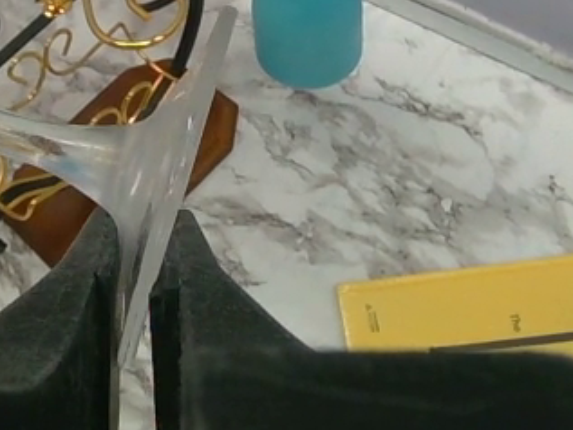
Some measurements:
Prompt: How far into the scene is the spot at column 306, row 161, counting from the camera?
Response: 24.2in

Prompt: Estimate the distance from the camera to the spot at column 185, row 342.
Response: 3.1in

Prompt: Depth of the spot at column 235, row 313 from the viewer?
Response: 3.6in

